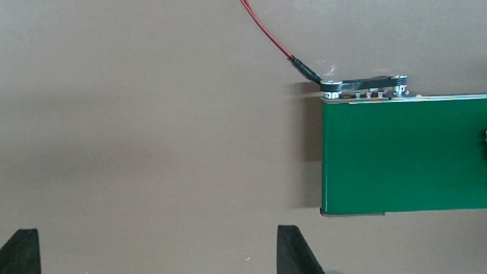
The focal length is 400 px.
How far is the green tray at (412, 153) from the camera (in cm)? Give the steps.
Actual size ~ 14.7 cm
Edges: (416, 98), (420, 210)
Size in the image = sqrt((420 - 416)**2 + (210 - 98)**2) = 112 px
Distance from the camera = focal length * actual size / size in the image = 400 * 14.7 / 112 = 52.5 cm
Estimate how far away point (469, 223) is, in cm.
59.9
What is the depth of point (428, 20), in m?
0.56
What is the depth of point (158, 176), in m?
0.60
